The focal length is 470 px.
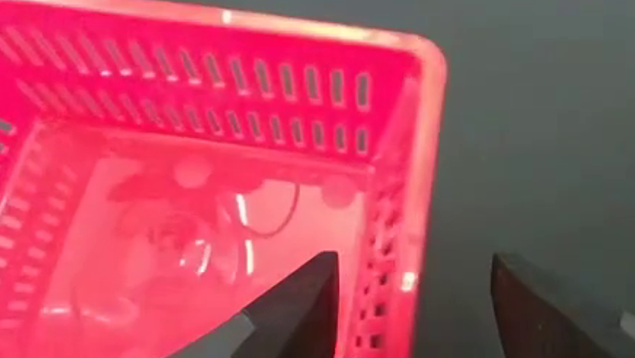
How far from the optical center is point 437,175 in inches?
6.36

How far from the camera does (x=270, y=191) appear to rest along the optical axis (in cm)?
16.2

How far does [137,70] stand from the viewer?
14.1cm

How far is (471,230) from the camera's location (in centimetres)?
15.4

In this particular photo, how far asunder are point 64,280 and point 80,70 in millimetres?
67

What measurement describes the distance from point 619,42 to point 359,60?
0.409ft

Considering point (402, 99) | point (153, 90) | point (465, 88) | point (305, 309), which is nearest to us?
point (305, 309)

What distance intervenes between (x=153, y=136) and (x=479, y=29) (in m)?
0.13

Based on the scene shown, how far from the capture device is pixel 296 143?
159mm

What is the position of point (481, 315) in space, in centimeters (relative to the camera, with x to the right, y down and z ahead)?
(5.2, 4.4, 14.5)

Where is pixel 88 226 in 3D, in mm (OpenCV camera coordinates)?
(-75, 16, 166)

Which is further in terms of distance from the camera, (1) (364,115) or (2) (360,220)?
(2) (360,220)

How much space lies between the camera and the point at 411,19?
0.603 feet

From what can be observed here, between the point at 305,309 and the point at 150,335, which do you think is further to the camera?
the point at 150,335

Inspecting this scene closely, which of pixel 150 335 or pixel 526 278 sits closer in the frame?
pixel 526 278

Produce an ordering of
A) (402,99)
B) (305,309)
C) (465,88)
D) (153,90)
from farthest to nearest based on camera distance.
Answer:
(465,88) > (153,90) > (402,99) > (305,309)

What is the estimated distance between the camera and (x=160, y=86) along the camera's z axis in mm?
146

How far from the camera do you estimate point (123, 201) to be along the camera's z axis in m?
0.17

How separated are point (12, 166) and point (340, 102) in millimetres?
119

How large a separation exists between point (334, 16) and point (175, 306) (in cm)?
12.1

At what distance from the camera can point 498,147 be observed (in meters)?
0.16

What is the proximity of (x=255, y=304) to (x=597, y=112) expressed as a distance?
0.489 ft

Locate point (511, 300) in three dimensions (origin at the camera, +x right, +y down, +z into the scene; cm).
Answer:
(3.8, 2.4, 8.8)
